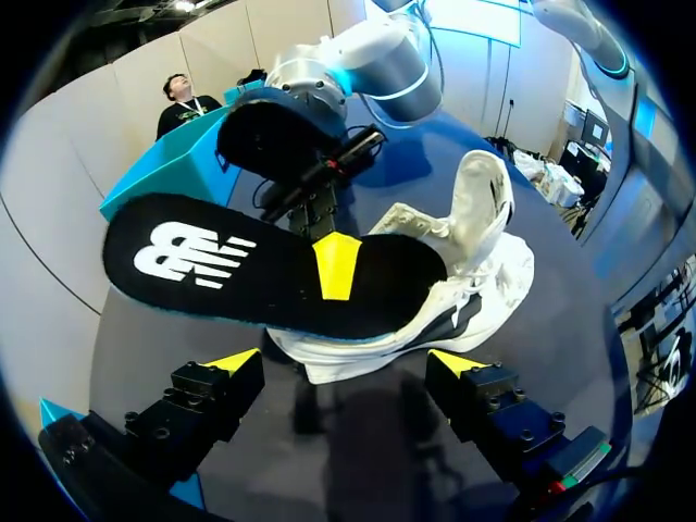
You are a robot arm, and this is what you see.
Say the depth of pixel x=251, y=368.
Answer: Maybe 0.098m.
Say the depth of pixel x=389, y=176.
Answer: Maybe 0.385m.
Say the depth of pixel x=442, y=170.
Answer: Maybe 0.391m.
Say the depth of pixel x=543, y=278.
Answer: Maybe 0.237m.
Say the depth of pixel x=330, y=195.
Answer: Maybe 0.150m.
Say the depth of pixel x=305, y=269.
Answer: Maybe 0.129m.
